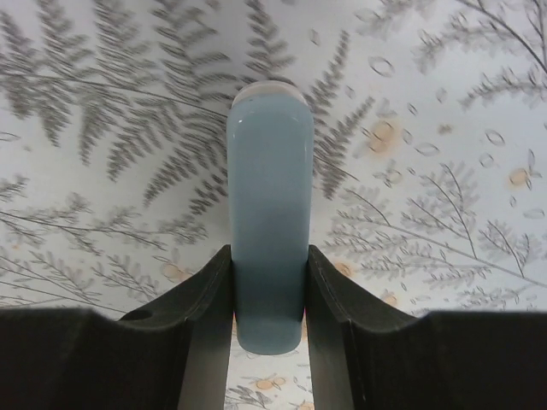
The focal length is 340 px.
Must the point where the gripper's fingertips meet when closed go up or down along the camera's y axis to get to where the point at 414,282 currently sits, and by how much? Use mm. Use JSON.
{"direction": "down", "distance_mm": 24}

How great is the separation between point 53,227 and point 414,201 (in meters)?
0.174

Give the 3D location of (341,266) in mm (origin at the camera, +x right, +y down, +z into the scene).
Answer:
(37, 32, 185)

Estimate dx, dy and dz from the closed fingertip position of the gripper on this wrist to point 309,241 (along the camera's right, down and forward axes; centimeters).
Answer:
(2.0, -0.2, 2.4)

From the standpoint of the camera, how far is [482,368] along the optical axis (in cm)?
3.0

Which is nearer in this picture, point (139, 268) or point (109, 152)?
point (109, 152)

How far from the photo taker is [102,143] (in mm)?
138

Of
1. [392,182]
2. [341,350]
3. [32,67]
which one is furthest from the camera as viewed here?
[392,182]

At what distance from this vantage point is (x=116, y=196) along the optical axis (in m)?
0.151

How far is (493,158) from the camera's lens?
158 millimetres

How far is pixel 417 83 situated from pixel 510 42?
0.038 meters

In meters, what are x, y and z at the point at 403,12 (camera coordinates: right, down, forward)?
(0.048, -0.073, 0.123)

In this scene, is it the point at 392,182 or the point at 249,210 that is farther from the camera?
the point at 392,182

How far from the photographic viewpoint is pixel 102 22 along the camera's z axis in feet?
0.380

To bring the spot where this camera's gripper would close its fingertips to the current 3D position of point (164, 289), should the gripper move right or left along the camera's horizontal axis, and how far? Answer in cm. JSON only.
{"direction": "left", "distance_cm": 5.8}

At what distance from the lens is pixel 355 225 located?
171mm

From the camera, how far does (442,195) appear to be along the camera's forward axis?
0.546 feet

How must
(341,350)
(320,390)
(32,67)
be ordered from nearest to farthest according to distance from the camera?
(341,350)
(320,390)
(32,67)

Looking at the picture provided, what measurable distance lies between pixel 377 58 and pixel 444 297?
0.151m

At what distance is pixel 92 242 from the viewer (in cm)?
16.2

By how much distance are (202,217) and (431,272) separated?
0.134 meters

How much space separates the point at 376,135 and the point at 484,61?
0.050 m

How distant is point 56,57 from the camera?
0.394 feet

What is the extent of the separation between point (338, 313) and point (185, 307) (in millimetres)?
36

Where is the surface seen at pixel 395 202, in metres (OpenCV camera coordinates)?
(0.060, -0.003, 0.166)

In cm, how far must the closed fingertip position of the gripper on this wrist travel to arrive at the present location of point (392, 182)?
6.7
